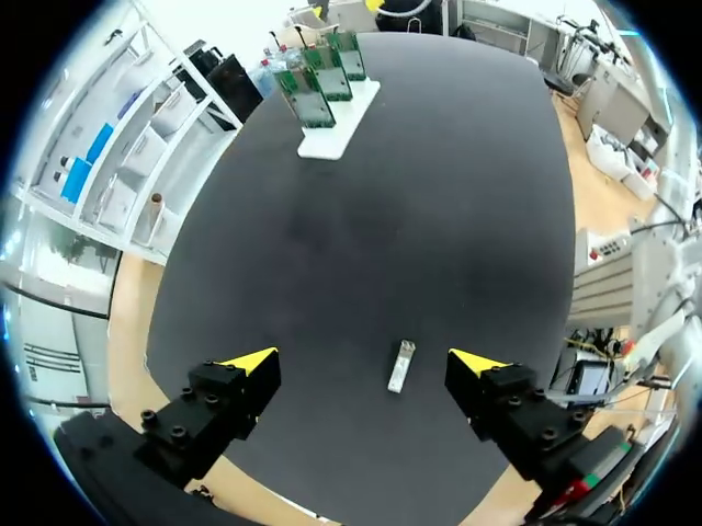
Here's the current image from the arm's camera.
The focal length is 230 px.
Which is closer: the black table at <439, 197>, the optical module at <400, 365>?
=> The optical module.
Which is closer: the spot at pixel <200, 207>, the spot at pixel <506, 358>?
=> The spot at pixel <506, 358>.
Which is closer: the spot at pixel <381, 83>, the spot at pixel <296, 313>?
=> The spot at pixel <296, 313>.
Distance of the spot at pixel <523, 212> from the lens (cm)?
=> About 25.0 cm.
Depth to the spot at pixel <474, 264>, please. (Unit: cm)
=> About 24.8 cm.
